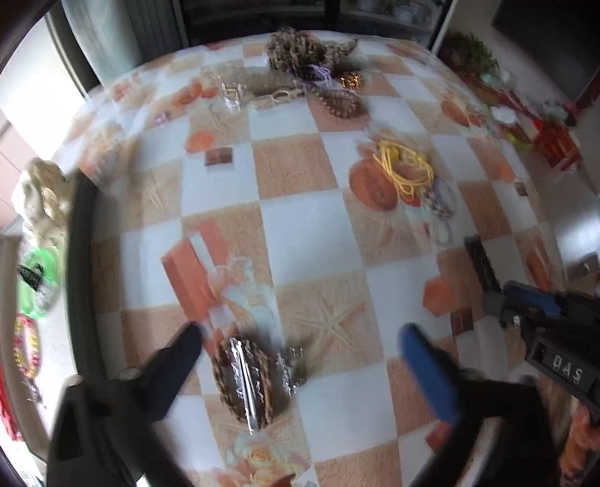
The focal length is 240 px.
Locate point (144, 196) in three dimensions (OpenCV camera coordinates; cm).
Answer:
(-13.9, -4.4, 17.7)

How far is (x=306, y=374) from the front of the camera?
137 millimetres

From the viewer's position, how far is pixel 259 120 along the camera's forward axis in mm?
211

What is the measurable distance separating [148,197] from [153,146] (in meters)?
0.069

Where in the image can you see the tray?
[83,263]

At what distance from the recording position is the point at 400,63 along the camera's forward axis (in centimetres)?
28.0

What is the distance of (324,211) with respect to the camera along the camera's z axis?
177 millimetres

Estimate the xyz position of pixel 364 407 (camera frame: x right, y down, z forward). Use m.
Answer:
(0.044, 0.111, 0.128)

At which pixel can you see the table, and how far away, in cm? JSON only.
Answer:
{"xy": [299, 232], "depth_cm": 17.0}

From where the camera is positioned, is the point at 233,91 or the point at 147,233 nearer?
the point at 147,233

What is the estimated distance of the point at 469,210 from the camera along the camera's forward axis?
0.187 metres

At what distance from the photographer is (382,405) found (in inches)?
5.07

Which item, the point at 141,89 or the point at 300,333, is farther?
the point at 141,89

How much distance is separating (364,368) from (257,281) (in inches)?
3.70

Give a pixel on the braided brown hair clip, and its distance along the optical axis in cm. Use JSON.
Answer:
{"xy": [244, 382], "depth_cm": 12.8}

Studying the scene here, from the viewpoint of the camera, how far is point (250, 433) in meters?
0.119

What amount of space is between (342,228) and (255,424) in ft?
0.498

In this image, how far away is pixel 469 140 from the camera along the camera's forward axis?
223 mm

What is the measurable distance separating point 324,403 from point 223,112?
276mm

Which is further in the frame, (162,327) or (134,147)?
(134,147)
